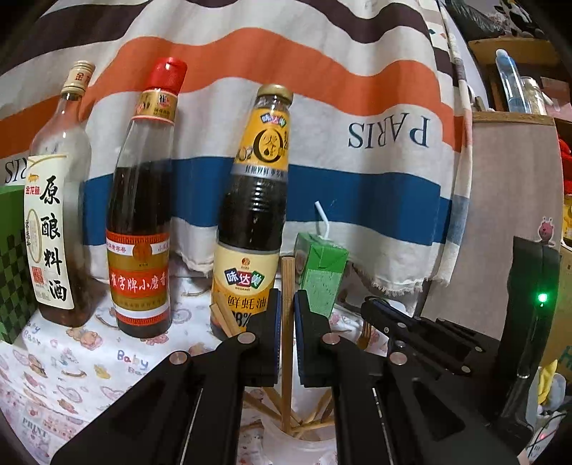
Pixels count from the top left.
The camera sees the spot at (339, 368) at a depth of 61 millimetres.
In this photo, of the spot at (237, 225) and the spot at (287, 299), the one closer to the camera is the spot at (287, 299).
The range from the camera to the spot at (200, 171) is 183 millimetres.
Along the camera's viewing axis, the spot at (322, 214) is 252 millimetres out.
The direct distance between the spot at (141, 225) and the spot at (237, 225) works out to 81 millimetres.
